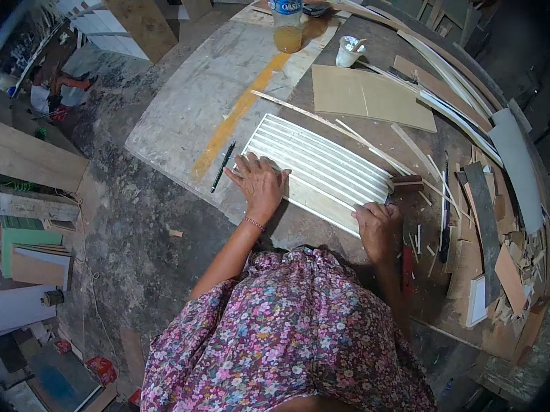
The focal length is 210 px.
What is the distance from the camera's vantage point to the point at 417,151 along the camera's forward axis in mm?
459

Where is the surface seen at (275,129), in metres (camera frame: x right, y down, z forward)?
(0.003, -0.179, 0.468)

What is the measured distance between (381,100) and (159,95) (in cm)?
68.8

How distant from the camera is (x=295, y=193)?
45.3 cm

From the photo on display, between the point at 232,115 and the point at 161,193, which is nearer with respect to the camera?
the point at 232,115

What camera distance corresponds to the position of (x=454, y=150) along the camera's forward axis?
0.460 m

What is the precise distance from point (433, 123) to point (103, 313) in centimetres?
270.0

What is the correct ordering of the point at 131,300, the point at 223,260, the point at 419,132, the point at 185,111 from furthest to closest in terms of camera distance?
the point at 131,300 > the point at 185,111 > the point at 419,132 > the point at 223,260

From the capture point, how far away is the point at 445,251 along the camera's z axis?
40.9cm

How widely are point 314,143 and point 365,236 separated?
23.3cm

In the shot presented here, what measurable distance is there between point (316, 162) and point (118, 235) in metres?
1.755

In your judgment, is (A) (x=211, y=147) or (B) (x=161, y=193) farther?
(B) (x=161, y=193)

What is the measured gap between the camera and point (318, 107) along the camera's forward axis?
0.478 m

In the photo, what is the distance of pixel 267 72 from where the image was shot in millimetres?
561

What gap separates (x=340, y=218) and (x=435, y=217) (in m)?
0.285

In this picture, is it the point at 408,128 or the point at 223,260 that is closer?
the point at 223,260

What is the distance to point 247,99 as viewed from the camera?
1.813ft

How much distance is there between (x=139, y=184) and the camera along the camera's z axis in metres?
1.449

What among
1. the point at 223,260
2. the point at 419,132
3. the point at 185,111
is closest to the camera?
the point at 223,260

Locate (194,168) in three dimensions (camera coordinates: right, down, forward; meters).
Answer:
(-0.212, -0.103, 0.529)

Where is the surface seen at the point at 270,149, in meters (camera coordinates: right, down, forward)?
(-0.010, -0.128, 0.465)

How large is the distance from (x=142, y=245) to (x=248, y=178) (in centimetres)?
142.8

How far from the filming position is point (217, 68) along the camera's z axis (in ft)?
1.870
